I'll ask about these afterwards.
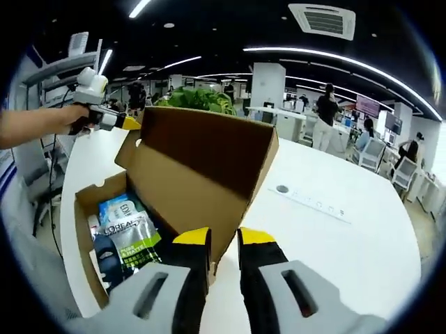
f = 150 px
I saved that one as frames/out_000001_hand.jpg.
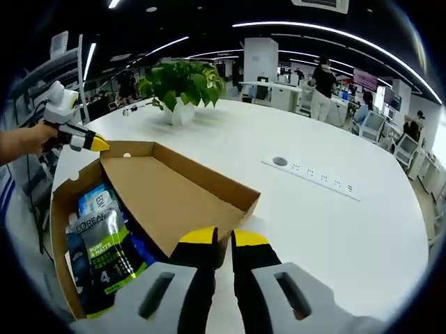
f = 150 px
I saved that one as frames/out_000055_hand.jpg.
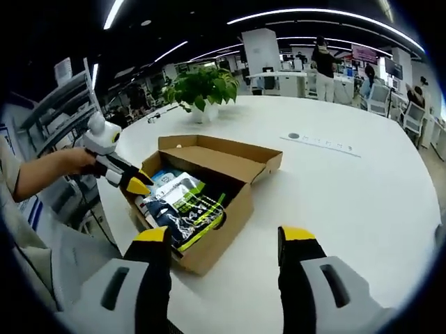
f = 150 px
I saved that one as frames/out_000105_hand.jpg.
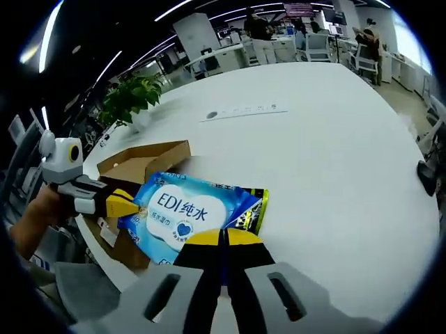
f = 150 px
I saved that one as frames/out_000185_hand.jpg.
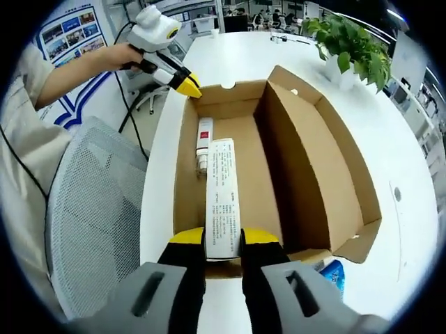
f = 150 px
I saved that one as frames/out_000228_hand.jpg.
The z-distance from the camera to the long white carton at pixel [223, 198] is 12 centimeters.
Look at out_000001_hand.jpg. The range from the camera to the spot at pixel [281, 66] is 450 centimeters.
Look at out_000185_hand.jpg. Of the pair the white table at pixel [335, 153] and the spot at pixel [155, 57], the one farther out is the spot at pixel [155, 57].
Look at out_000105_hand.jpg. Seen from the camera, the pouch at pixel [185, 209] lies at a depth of 24 centimeters.
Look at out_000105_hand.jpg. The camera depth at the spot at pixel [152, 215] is 23 centimeters.
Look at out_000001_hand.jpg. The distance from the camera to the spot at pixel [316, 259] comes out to 20 centimeters.
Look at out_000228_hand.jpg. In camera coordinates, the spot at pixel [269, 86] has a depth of 23 centimeters.
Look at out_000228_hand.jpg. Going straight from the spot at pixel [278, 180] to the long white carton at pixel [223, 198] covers 14 centimeters.
